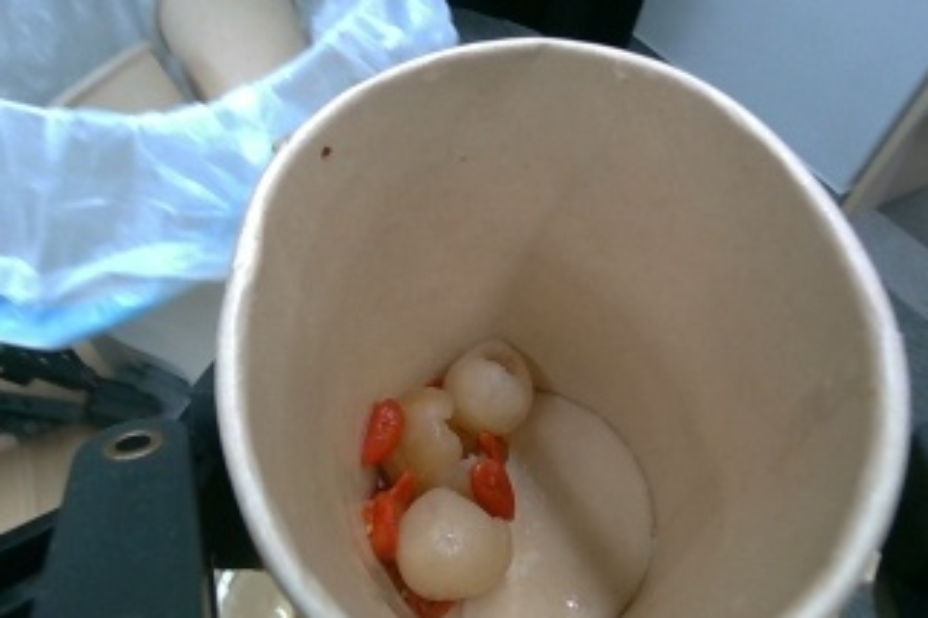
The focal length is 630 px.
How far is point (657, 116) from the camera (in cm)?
9.1
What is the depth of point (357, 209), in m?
0.093
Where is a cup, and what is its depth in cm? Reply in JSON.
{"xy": [559, 353], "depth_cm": 15.7}
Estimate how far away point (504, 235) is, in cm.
12.7
